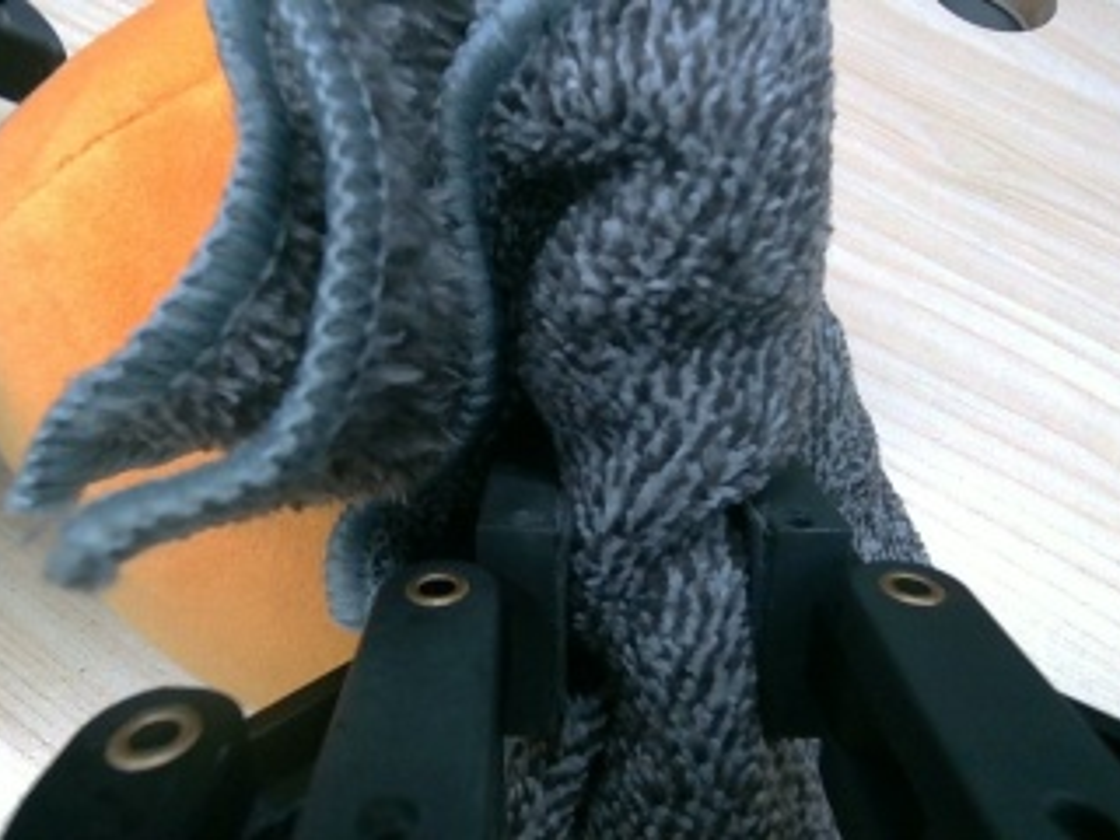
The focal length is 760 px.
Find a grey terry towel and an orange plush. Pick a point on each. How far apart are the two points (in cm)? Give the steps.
Grey terry towel: at (519, 225), depth ≈ 7.8 cm
Orange plush: at (82, 208), depth ≈ 8.5 cm
Difference across the image ≈ 5.0 cm
Depth difference = 8.5 - 7.8 = 0.7 cm
Distance = √(difference across the image² + depth difference²) = √(5.0² + 0.7²) = 5.0 cm
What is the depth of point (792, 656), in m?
0.076
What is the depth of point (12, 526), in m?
0.175
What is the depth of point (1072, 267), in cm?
22.7
